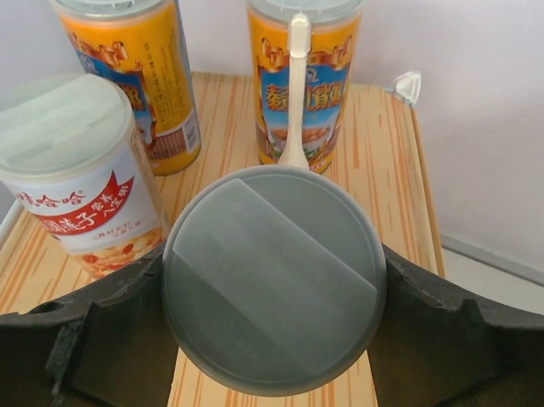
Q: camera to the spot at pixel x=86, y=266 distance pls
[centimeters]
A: Its depth is about 21.8 centimeters.
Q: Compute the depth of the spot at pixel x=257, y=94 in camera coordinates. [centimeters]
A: About 23.0 centimeters.
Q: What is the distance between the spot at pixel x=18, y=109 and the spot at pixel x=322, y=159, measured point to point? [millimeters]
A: Roughly 190 millimeters.
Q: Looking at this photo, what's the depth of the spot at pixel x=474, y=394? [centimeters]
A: Maybe 6.3 centimeters.
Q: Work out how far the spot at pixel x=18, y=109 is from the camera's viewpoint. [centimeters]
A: About 15.7 centimeters from the camera.
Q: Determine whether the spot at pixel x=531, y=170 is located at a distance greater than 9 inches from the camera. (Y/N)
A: Y
